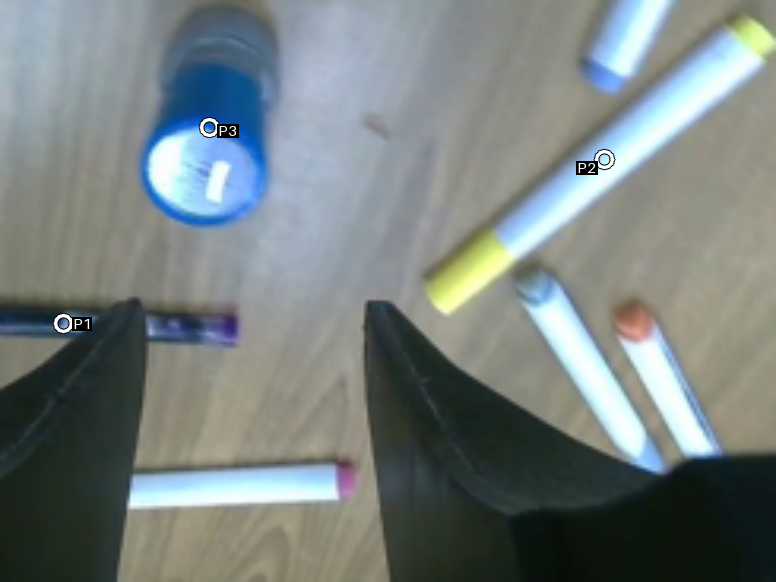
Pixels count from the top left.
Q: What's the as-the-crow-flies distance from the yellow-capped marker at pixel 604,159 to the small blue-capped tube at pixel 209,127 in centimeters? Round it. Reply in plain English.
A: Close to 13 cm.
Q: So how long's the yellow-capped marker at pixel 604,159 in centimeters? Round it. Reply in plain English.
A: About 12 cm.
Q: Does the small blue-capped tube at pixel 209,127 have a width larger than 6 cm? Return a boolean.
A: false
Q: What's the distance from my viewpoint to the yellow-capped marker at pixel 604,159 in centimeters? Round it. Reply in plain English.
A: 24 cm from the camera.
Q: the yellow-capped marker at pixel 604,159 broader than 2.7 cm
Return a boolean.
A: false
